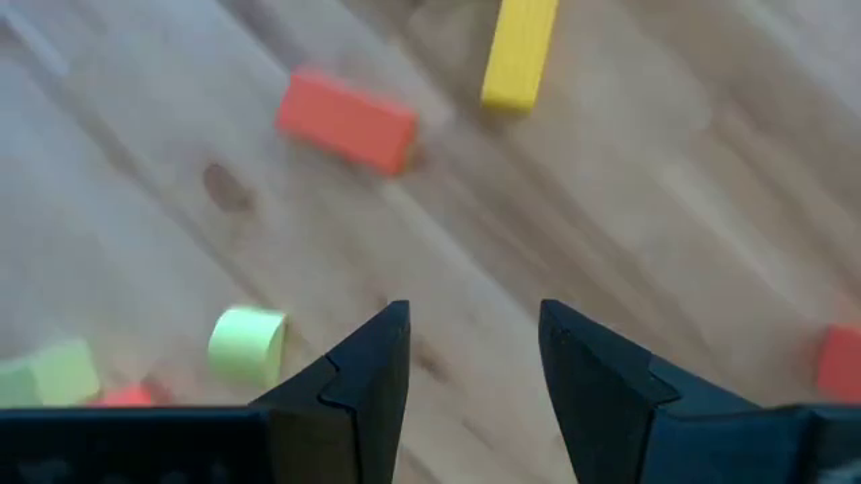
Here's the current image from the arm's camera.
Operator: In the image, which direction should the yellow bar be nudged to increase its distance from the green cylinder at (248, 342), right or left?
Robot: right
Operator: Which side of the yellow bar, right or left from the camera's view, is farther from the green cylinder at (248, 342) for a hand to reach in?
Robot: right
